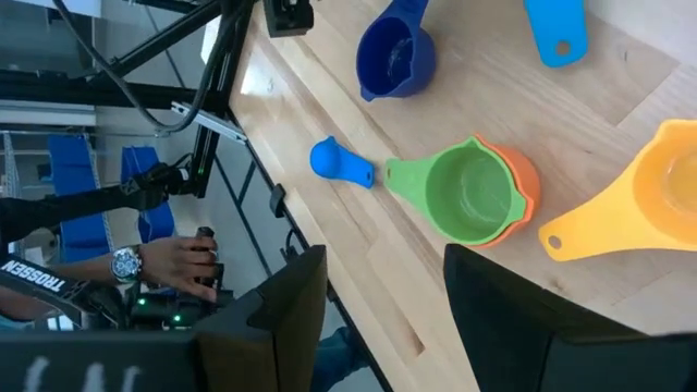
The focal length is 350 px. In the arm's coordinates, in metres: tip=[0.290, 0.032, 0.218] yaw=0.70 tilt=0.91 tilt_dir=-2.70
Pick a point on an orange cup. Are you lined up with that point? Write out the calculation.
Orange cup: at (521, 168)
Where the gripper would land if lowered vertically: (592, 199)
Offset right in the picture: about -0.048 m
Offset up in the picture: about 0.017 m
Picture right, in the arm's axes = (cos(yaw), sin(yaw)) = (cos(0.70), sin(0.70)) = (0.765, 0.644)
Picture up, in the arm's axes = (-sin(yaw), cos(yaw)) = (-0.644, 0.765)
Move = offset right * picture right + offset up * picture up = -0.048 * (0.765, 0.644) + 0.017 * (-0.644, 0.765) = (-0.048, -0.018) m
Target = tip + move = (0.290, 0.032) + (-0.048, -0.018) = (0.242, 0.014) m
Length of the move = sqrt((-0.048)^2 + (-0.018)^2) = 0.051 m
Lined up (within 0.02 m)? 0.051 >= 0.02, so no
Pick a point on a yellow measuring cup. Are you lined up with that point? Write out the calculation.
Yellow measuring cup: at (639, 216)
Where the gripper would land if lowered vertically: (592, 199)
Offset right in the picture: about 0.025 m
Offset up in the picture: about -0.006 m
Picture right, in the arm's axes = (cos(yaw), sin(yaw)) = (cos(0.70), sin(0.70)) = (0.765, 0.644)
Picture up, in the arm's axes = (-sin(yaw), cos(yaw)) = (-0.644, 0.765)
Move = offset right * picture right + offset up * picture up = 0.025 * (0.765, 0.644) + (-0.006) * (-0.644, 0.765) = (0.023, 0.012) m
Target = tip + move = (0.290, 0.032) + (0.023, 0.012) = (0.313, 0.044) m
Length of the move = sqrt(0.023^2 + 0.012^2) = 0.026 m
Lined up (within 0.02 m)? 0.026 >= 0.02, so no
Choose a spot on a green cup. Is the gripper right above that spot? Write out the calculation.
Green cup: at (455, 184)
Where the gripper would land if lowered vertically: (592, 199)
Offset right in the picture: about -0.111 m
Offset up in the picture: about -0.001 m
Picture right, in the arm's axes = (cos(yaw), sin(yaw)) = (cos(0.70), sin(0.70)) = (0.765, 0.644)
Picture up, in the arm's axes = (-sin(yaw), cos(yaw)) = (-0.644, 0.765)
Move = offset right * picture right + offset up * picture up = -0.111 * (0.765, 0.644) + (-0.001) * (-0.644, 0.765) = (-0.084, -0.072) m
Target = tip + move = (0.290, 0.032) + (-0.084, -0.072) = (0.206, -0.040) m
Length of the move = sqrt((-0.084)^2 + (-0.072)^2) = 0.111 m
Lined up (within 0.02 m)? 0.111 >= 0.02, so no
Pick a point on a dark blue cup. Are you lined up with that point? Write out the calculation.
Dark blue cup: at (395, 59)
Where the gripper would land if lowered vertically: (592, 199)
Offset right in the picture: about -0.198 m
Offset up in the picture: about 0.122 m
Picture right, in the arm's axes = (cos(yaw), sin(yaw)) = (cos(0.70), sin(0.70)) = (0.765, 0.644)
Picture up, in the arm's axes = (-sin(yaw), cos(yaw)) = (-0.644, 0.765)
Move = offset right * picture right + offset up * picture up = -0.198 * (0.765, 0.644) + 0.122 * (-0.644, 0.765) = (-0.230, -0.034) m
Target = tip + move = (0.290, 0.032) + (-0.230, -0.034) = (0.060, -0.002) m
Length of the move = sqrt((-0.230)^2 + (-0.034)^2) = 0.232 m
Lined up (within 0.02 m)? 0.232 >= 0.02, so no
